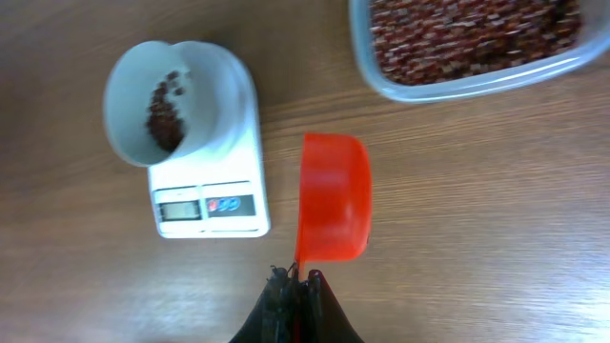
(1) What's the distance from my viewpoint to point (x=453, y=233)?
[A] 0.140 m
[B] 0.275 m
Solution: [B] 0.275 m
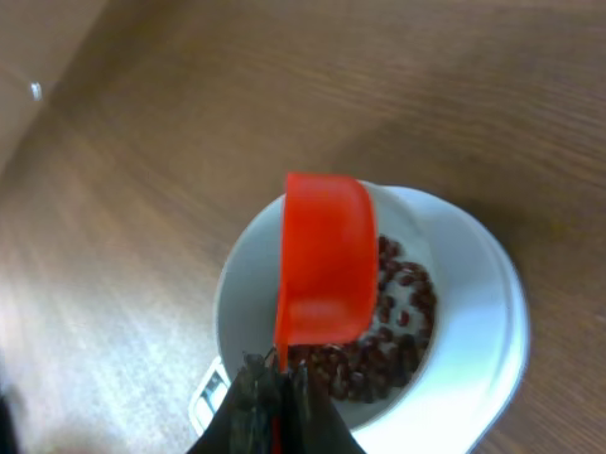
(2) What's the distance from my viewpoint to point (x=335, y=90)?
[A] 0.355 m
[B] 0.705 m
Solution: [A] 0.355 m
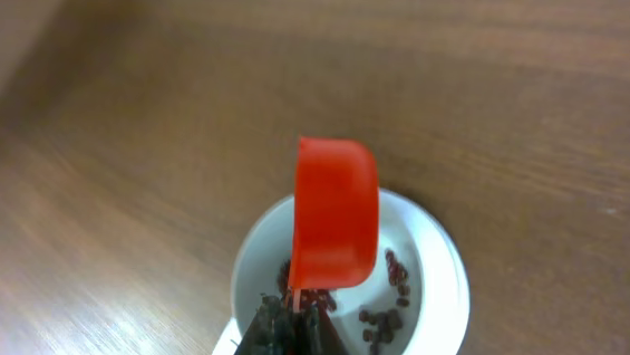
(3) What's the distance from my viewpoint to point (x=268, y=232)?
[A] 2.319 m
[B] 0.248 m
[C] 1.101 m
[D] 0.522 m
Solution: [B] 0.248 m
